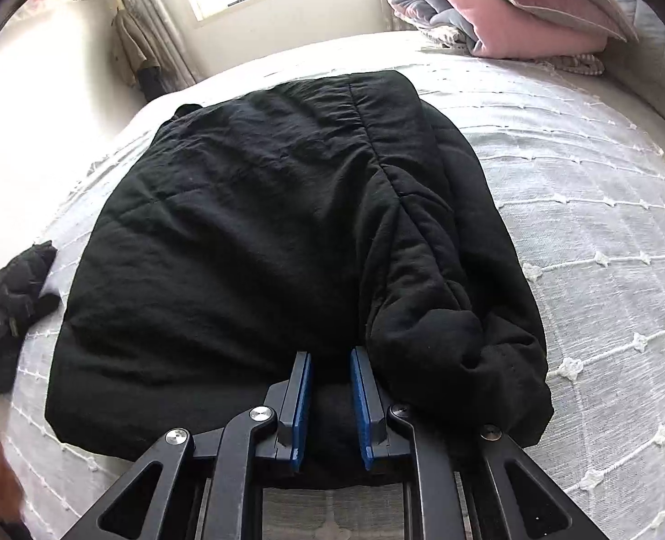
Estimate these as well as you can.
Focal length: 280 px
Query: Estimate the distance from the camera to the spot at column 417, row 419. I need it in centimetres. Use a full sentence.
Result: Measured from the camera, the spot at column 417, row 419 is 6.7 cm away.
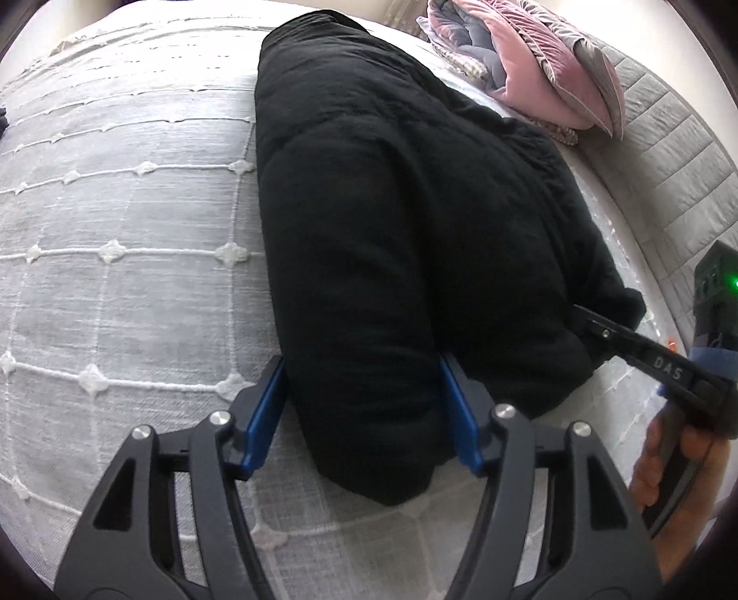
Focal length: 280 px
Query: Estimate the distance from the camera to the spot at column 433, row 236. I need it in centimetres. Use a full sentence.
Result: Measured from the camera, the spot at column 433, row 236 is 10.7 cm away.
